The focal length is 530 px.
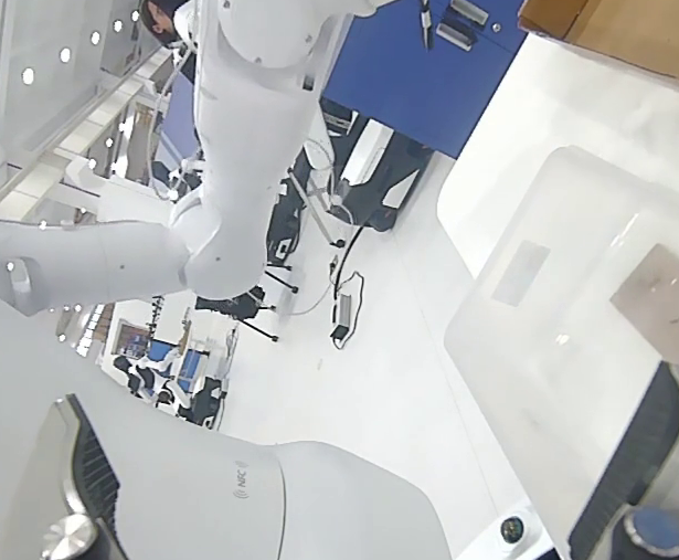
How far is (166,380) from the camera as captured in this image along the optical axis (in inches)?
150.65

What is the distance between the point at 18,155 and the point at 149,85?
174.8 cm

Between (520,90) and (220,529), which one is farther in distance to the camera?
(520,90)

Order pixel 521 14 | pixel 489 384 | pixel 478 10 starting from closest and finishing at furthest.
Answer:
pixel 489 384 → pixel 521 14 → pixel 478 10

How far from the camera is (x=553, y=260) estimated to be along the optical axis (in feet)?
1.567

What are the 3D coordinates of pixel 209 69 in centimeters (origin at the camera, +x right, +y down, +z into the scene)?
(-10.5, -17.4, 46.6)

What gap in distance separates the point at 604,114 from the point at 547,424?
31.2 cm

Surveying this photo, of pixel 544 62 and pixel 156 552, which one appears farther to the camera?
pixel 544 62

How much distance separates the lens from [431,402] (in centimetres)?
215.1

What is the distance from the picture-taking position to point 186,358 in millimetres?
3932

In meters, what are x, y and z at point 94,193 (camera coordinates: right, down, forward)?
(-2.655, -0.947, 5.938)

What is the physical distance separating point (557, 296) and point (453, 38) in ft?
3.684

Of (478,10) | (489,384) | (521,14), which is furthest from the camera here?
(478,10)

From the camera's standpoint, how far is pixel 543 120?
2.102 ft

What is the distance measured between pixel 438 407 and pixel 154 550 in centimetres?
185.8

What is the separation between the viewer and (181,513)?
38.3 centimetres

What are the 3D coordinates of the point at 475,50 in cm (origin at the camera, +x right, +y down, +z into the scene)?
(36.1, -58.7, 147.0)

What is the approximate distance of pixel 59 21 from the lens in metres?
6.228

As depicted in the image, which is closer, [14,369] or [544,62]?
[14,369]

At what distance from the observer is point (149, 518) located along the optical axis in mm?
367

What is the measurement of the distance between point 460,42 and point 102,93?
663.4 centimetres

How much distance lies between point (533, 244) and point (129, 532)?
40.0 centimetres

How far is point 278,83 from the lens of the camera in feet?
1.546
